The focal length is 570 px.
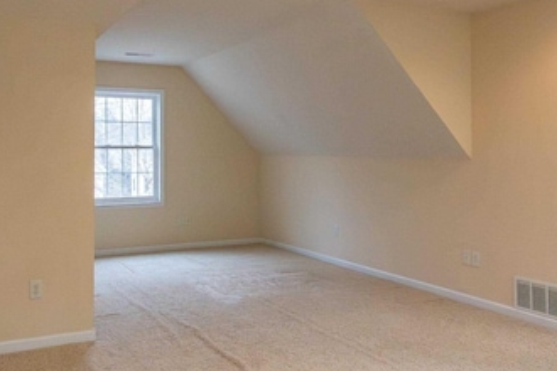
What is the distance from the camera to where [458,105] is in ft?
15.4

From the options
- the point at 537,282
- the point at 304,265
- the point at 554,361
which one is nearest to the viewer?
the point at 554,361

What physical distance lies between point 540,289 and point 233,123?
4.51 meters

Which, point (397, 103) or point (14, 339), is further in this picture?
point (397, 103)

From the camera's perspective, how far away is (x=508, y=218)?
4.50 meters

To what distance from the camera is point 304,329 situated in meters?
4.13

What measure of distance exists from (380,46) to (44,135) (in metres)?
2.54

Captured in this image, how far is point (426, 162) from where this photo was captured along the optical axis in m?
5.23

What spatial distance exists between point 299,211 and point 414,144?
7.59 feet

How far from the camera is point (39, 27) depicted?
3625mm

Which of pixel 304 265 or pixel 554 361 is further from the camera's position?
pixel 304 265

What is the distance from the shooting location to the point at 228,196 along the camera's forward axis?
307 inches

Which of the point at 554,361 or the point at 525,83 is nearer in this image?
the point at 554,361

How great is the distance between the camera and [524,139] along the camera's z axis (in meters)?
4.35

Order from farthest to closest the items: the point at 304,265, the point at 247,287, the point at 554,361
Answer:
1. the point at 304,265
2. the point at 247,287
3. the point at 554,361

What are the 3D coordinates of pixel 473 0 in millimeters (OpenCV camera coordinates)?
(1458, -1393, 4261)

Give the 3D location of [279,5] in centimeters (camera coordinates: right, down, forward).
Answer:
(0, -139, 432)

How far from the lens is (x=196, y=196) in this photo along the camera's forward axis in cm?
755

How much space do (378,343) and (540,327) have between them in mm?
1254

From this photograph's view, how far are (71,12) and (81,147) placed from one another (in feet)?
2.95

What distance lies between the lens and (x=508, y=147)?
448 cm

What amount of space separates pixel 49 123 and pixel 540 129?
346 centimetres

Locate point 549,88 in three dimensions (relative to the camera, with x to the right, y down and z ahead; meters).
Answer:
(1.93, -0.70, 4.13)
